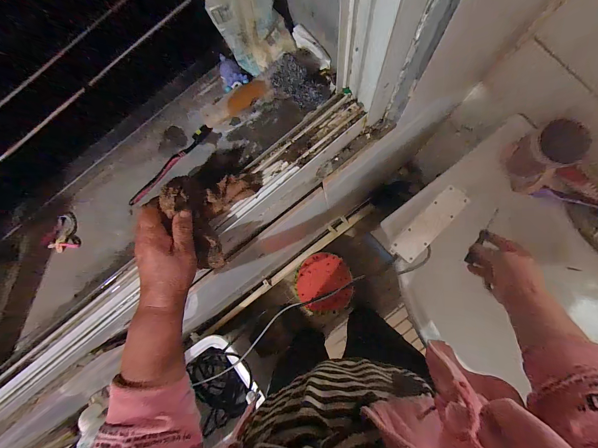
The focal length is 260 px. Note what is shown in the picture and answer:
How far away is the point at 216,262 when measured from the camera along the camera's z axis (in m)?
0.364

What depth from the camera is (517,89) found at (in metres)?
0.517

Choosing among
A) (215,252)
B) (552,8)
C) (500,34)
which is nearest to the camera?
(215,252)

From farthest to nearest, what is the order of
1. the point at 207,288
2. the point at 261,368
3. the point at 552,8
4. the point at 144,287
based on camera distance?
the point at 261,368 → the point at 207,288 → the point at 552,8 → the point at 144,287

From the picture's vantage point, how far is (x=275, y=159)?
1.282 ft

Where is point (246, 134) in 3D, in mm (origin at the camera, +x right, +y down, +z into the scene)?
(-85, -144, 424)

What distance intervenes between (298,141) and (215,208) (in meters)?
0.155

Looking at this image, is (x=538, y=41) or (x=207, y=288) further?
(x=207, y=288)

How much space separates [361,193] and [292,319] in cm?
60.4

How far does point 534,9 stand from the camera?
425 millimetres

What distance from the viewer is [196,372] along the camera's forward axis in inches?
37.91

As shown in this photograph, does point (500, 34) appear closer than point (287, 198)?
No

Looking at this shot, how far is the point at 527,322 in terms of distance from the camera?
38.8cm

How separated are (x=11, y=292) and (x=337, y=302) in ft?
3.172

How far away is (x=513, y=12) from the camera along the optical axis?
44.8 cm

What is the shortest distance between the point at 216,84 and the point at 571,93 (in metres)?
0.603

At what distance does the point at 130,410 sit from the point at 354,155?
0.428 m

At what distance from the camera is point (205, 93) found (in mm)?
421

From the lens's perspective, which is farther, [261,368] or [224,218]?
[261,368]

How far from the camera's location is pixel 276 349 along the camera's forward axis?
3.544 feet

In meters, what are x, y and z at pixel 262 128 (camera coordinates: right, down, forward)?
(-0.059, -0.154, 0.425)

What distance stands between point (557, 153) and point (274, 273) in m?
0.848

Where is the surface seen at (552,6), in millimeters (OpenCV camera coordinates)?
(393, -337, 408)
